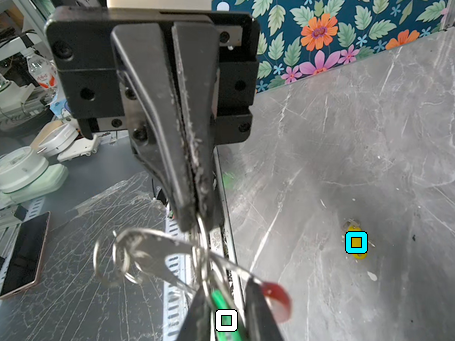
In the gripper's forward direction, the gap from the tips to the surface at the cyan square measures 226 millimetres.
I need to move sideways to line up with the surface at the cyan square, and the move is 200 millimetres to the right.
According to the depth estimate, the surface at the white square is 78 millimetres from the camera.
